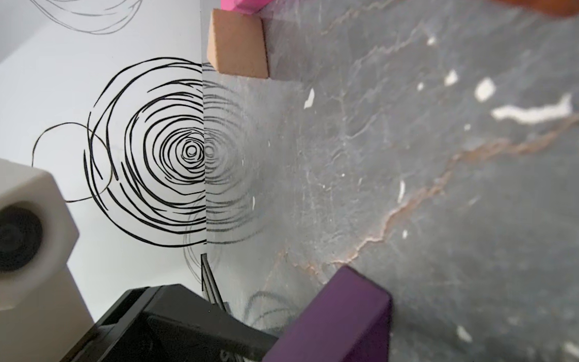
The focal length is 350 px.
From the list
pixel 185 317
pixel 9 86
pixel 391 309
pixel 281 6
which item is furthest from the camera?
pixel 9 86

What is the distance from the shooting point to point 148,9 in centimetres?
62.8

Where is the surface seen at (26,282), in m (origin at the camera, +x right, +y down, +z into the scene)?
(-0.076, 0.028, 0.103)

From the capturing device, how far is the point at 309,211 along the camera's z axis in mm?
148

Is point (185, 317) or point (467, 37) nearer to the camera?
point (467, 37)

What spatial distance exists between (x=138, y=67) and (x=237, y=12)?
48.0cm

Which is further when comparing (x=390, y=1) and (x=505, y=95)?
(x=390, y=1)

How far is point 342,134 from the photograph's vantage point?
0.12 m

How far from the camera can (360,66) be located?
10.8 centimetres

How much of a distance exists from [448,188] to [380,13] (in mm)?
51

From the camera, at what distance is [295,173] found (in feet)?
0.54

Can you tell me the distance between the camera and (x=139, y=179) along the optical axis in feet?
2.08

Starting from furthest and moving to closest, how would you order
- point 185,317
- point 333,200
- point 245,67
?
point 245,67 → point 185,317 → point 333,200

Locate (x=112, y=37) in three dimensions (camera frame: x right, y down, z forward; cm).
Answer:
(-28.8, -21.6, 61.5)

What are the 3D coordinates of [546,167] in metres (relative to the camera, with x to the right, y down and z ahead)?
(0.041, -0.002, 0.053)

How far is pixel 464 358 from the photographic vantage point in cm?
6.6

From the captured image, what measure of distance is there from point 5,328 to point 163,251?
1.848ft

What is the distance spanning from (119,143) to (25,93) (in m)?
0.14

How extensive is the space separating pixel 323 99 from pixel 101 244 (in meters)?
0.61

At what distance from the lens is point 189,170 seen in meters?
0.66

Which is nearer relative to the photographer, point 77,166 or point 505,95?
point 505,95

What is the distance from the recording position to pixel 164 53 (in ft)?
2.09

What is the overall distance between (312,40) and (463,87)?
8.5 cm
